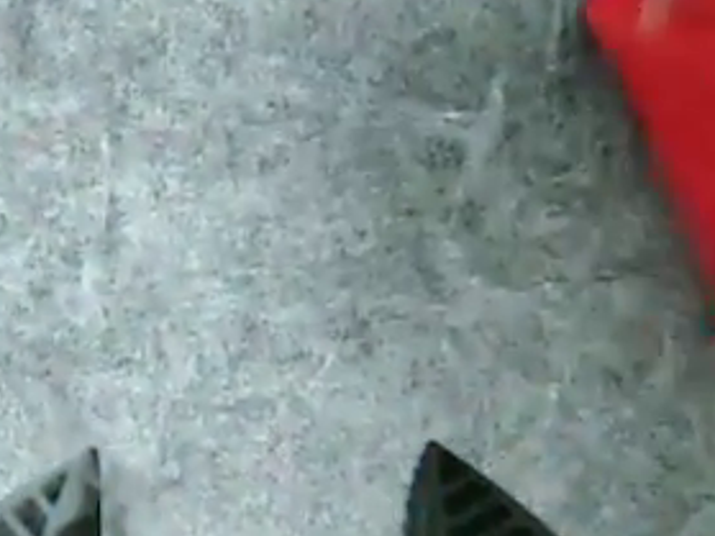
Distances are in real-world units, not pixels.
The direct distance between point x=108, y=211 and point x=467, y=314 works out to 7.2 cm.
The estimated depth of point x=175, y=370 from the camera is 22.3 cm.
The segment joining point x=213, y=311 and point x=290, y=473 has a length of 3.5 cm.
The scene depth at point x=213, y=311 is 22.2 cm.
